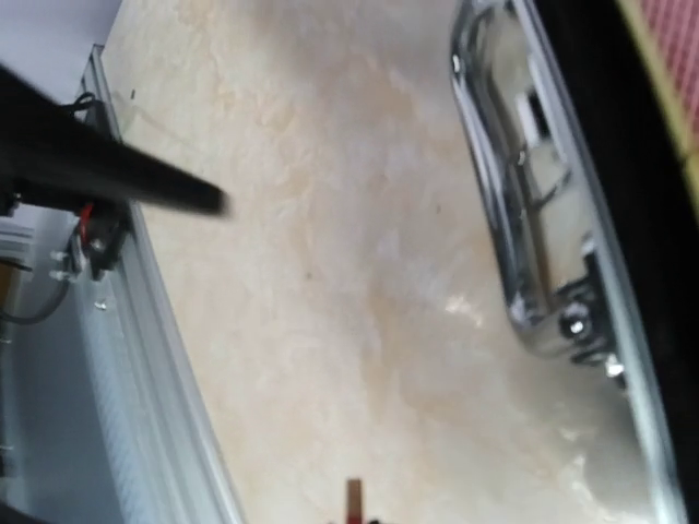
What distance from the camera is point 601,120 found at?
0.364 feet

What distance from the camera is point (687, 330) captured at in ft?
0.311

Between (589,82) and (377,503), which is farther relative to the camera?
(377,503)

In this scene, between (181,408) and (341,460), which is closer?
(341,460)

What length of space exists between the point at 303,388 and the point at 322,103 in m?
0.122

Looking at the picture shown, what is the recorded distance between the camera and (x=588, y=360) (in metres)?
0.112

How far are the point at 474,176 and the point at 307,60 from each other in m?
0.118

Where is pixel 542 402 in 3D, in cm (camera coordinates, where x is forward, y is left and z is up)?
(14.8, -5.5, -3.9)

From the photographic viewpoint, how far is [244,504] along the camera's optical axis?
251 mm

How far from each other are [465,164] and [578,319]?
76 mm

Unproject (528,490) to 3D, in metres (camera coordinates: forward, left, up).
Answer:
(0.147, -0.052, -0.065)

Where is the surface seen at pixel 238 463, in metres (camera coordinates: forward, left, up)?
(0.259, 0.051, -0.097)

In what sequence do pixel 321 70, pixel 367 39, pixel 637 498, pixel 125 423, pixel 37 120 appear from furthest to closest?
pixel 125 423 > pixel 321 70 > pixel 367 39 > pixel 637 498 > pixel 37 120

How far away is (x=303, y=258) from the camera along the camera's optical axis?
0.237 m

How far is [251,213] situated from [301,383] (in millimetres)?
91

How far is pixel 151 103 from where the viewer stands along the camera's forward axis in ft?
1.344

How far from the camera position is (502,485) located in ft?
0.504

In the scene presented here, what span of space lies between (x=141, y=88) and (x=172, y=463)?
29.6 centimetres

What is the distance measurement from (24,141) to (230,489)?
212mm

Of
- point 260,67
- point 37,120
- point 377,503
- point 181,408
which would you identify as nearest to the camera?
point 37,120

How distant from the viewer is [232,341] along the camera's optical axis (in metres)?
0.273

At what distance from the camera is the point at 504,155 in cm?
15.8

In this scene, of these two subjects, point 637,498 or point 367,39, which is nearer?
point 637,498
